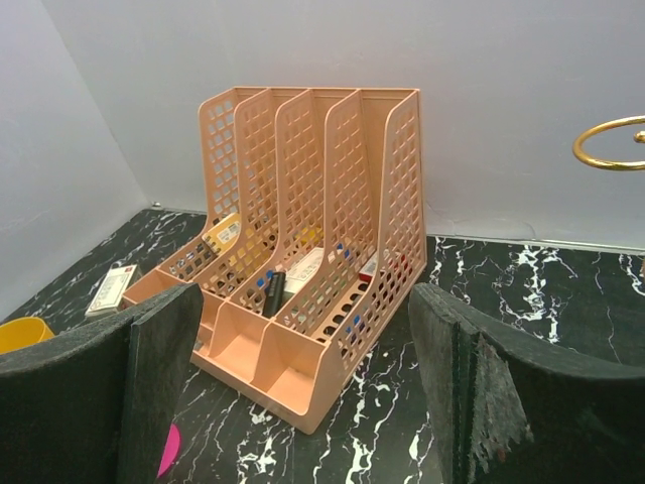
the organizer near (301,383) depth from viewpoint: 49.0 cm
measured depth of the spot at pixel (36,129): 76.6 cm
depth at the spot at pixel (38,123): 76.9 cm
